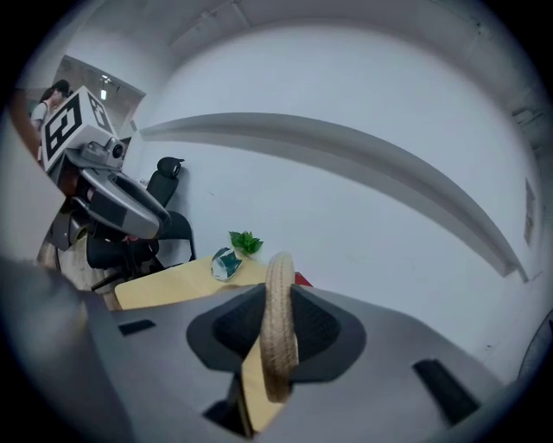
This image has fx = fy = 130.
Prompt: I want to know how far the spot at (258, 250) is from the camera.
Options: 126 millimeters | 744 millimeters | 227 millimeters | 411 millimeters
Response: 744 millimeters

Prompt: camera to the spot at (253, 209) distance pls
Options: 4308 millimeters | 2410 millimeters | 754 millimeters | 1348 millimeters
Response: 754 millimeters

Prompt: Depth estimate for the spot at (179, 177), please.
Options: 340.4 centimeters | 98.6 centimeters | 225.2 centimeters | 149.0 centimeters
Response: 98.6 centimeters

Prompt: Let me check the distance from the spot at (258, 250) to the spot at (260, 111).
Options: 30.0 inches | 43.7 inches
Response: 30.0 inches

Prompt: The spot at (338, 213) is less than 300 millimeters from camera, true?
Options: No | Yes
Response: No

